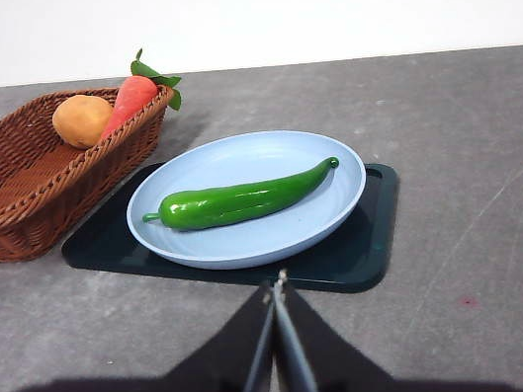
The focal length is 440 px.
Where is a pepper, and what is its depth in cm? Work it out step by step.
Pixel: (239, 198)
Opposite edges: (144, 222), (323, 181)
Size in the image = sqrt((323 - 144)^2 + (222 - 181)^2) = 184 px
True size: about 15.5 cm
Distance from the camera = focal length * true size / size in the image = 440 * 15.5 / 184 = 37.1 cm
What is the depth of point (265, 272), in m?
0.317
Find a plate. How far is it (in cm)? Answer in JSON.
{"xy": [336, 223], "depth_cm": 31.1}
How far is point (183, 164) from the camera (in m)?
0.428
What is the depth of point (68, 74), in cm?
85.8
